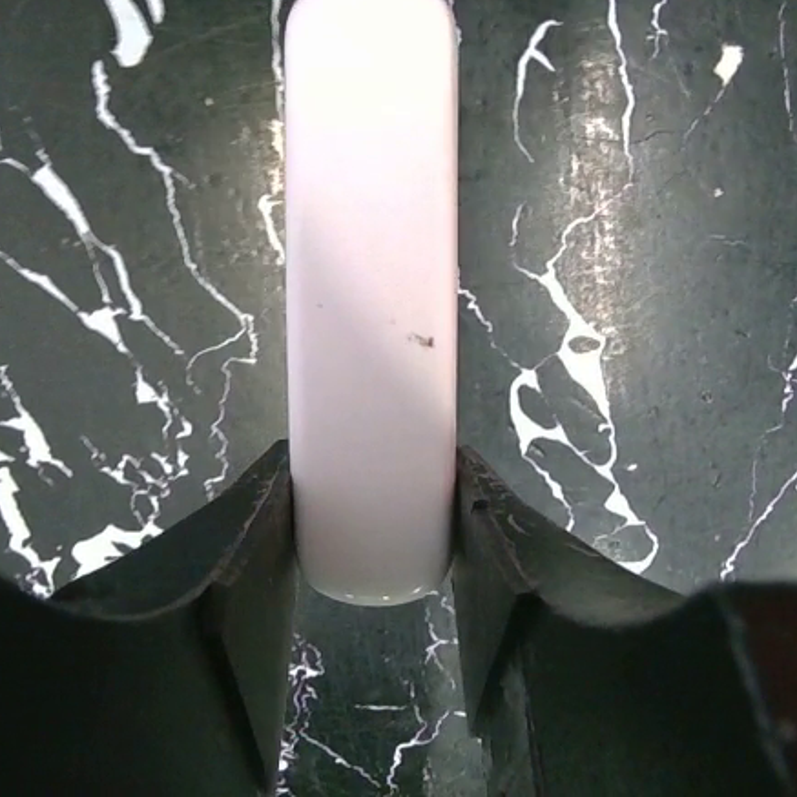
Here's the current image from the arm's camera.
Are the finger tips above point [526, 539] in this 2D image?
Yes.

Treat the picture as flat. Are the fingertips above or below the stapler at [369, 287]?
Below.

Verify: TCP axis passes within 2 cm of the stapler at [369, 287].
No.

